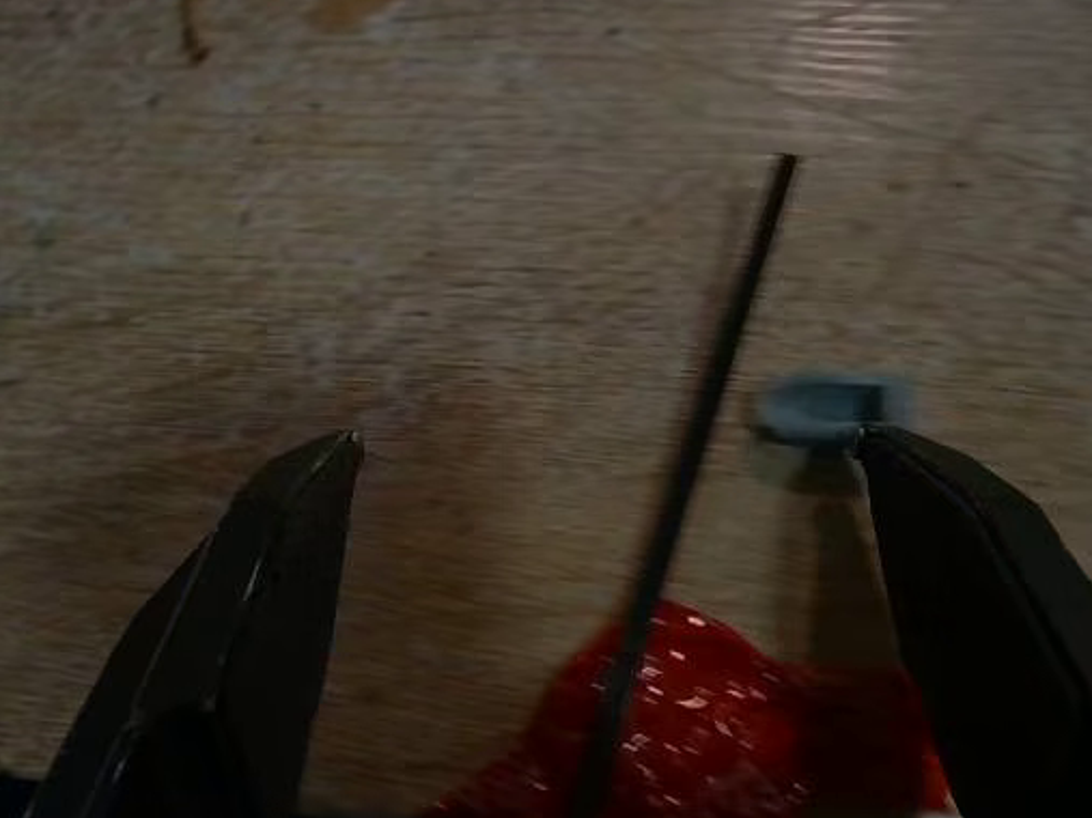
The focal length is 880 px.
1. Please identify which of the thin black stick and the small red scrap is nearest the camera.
the small red scrap
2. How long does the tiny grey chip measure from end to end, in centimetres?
approx. 1.9 cm
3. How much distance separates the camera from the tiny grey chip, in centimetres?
approx. 11.7 cm
